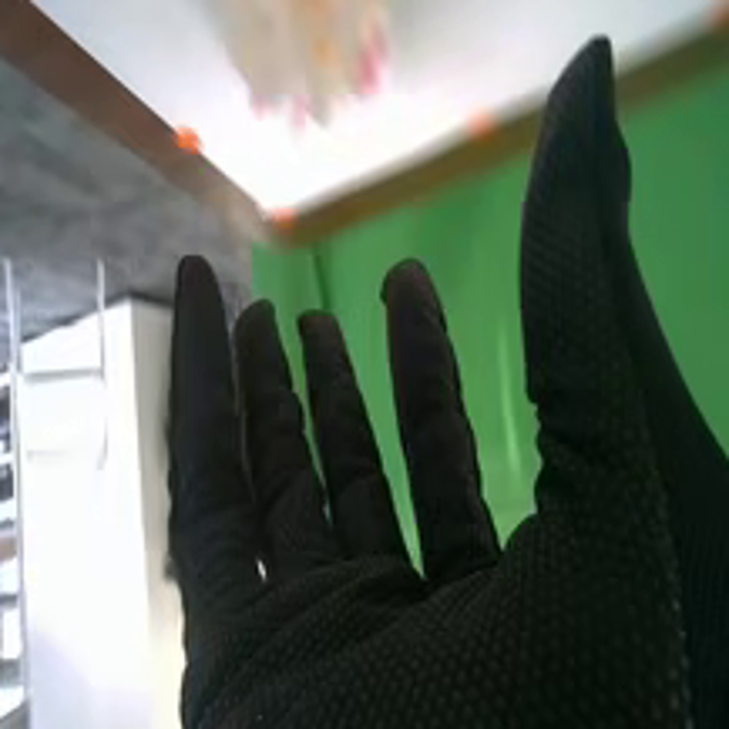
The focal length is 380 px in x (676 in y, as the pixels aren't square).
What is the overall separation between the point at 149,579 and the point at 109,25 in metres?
2.844

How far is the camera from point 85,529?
8.316 ft

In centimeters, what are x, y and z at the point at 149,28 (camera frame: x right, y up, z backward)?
(-8.8, 7.7, -15.3)

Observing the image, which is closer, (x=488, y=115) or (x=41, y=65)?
(x=41, y=65)

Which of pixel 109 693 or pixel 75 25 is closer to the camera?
pixel 75 25

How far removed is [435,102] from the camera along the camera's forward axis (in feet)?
0.756

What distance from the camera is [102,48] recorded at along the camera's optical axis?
15.5cm

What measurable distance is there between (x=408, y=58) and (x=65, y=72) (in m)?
0.156

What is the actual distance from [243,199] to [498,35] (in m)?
0.172

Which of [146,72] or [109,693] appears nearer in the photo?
[146,72]

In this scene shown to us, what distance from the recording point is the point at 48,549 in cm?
256.5

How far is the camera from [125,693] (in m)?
2.466

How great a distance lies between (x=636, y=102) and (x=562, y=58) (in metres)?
0.096

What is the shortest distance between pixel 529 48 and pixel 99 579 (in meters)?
3.101

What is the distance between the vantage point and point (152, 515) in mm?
2564

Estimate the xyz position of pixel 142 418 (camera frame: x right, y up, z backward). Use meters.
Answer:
(-1.494, -0.203, -2.540)

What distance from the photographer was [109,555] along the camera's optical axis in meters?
2.513

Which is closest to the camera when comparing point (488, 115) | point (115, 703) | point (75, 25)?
point (75, 25)

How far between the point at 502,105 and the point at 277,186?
154 millimetres

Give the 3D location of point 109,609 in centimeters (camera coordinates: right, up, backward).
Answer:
(-169.7, -91.7, -250.1)

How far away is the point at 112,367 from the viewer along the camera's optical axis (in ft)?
8.401

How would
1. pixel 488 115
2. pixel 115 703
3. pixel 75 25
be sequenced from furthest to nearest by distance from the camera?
pixel 115 703 > pixel 488 115 > pixel 75 25

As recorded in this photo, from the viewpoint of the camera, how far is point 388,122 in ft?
0.773
